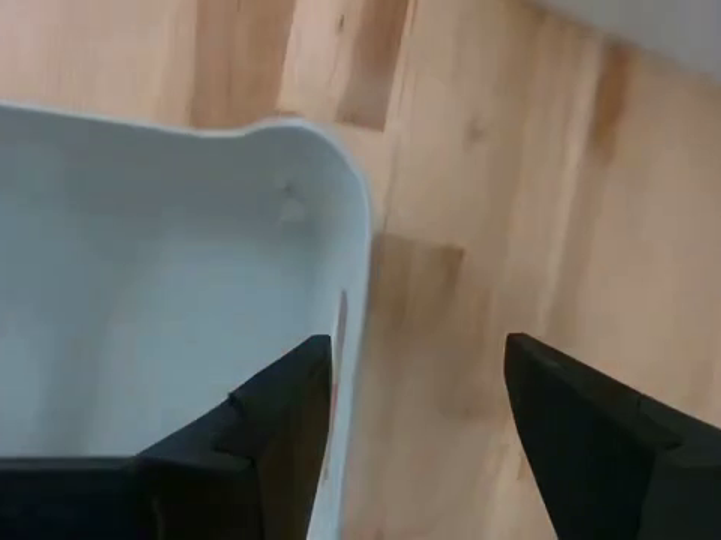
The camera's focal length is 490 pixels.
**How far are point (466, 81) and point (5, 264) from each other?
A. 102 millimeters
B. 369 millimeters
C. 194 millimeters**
C.

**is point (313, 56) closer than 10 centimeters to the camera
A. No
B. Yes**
A.

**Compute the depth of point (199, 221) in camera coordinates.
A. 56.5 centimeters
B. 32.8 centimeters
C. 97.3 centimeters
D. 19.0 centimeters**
D.

